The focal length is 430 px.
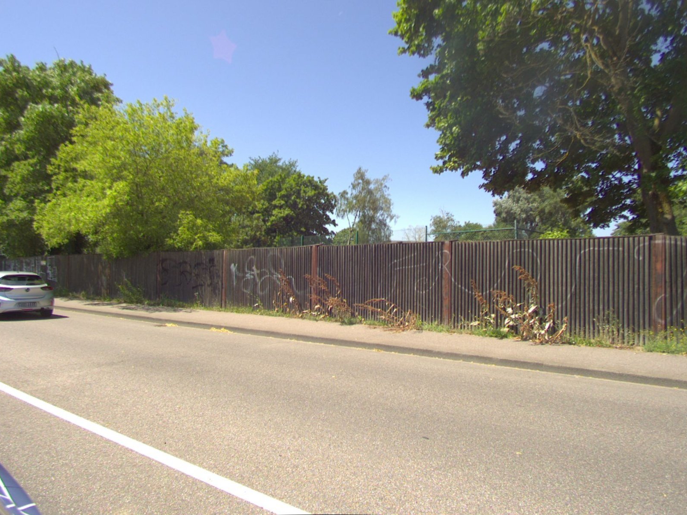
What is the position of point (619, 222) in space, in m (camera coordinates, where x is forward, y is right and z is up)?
(21.04, 13.28, 1.64)

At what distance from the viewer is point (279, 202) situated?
64.0 m

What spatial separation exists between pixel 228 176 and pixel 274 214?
4559 cm

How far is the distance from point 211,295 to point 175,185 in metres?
5.11

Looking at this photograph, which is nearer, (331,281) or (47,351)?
(47,351)

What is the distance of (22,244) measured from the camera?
2421 centimetres

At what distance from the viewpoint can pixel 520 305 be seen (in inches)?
349

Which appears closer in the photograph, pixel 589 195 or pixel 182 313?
pixel 182 313

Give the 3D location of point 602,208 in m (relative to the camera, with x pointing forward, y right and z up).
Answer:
(19.40, 11.50, 2.13)

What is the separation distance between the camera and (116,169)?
52.2ft

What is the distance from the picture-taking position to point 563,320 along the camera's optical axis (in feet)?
28.8

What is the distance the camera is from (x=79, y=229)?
50.0 feet

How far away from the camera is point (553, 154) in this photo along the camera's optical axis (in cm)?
1561

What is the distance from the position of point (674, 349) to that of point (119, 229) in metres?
16.5

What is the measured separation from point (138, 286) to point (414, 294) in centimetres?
1233

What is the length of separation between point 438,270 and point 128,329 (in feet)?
26.5

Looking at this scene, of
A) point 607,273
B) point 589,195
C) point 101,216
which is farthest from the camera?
point 589,195

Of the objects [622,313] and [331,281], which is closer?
[622,313]

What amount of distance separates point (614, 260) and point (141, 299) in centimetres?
1585

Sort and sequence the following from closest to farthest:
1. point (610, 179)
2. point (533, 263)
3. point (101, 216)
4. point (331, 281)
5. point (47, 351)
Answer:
1. point (47, 351)
2. point (533, 263)
3. point (331, 281)
4. point (101, 216)
5. point (610, 179)

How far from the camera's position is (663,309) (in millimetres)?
7885

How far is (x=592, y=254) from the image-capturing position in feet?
28.1

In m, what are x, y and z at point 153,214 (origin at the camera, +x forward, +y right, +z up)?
(17.19, -7.73, 1.68)
